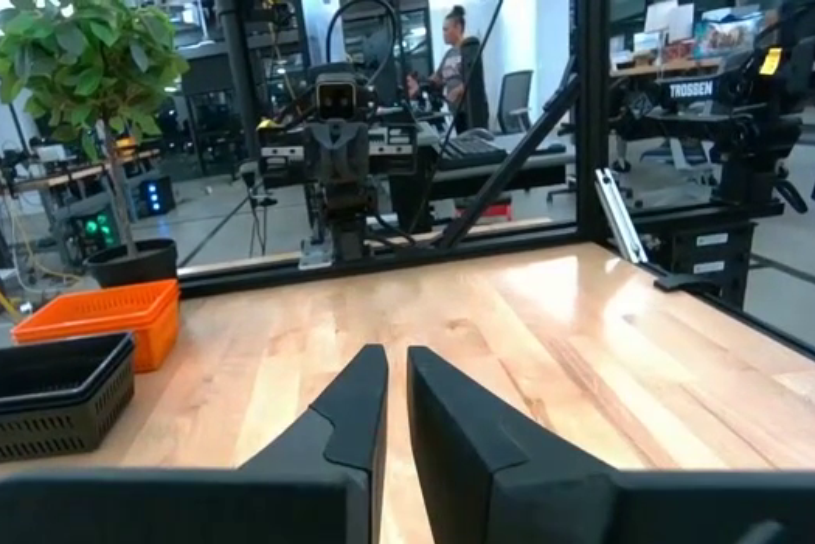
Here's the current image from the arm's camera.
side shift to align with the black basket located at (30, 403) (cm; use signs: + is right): -26.2
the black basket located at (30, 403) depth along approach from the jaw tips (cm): 24.2
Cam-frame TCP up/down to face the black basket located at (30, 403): down
